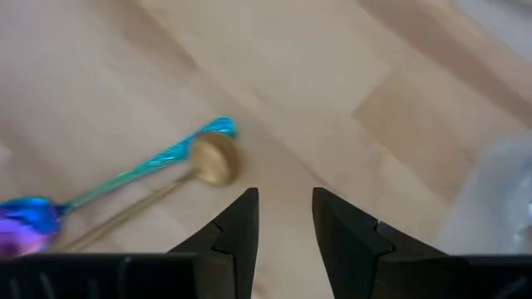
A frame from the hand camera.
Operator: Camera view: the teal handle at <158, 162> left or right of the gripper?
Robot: Pretty sure it's left.
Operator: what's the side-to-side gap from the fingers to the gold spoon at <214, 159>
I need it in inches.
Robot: About 1.7 in to the left.
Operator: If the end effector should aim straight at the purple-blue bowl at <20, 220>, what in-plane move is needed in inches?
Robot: That's 6.8 in to the left and 2.0 in down.
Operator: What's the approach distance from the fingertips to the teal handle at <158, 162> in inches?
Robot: Roughly 3.2 in ahead of the tips.
